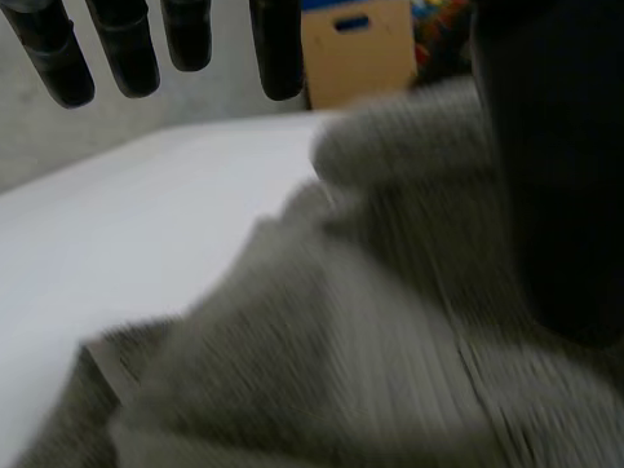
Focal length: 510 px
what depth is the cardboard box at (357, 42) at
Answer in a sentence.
It's about 46.2 inches away.
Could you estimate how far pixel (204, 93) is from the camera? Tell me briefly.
About 38.5 inches from the camera.
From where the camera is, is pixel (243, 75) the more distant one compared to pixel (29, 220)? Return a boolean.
true
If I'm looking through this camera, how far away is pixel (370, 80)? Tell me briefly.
Estimated at 47.1 inches.
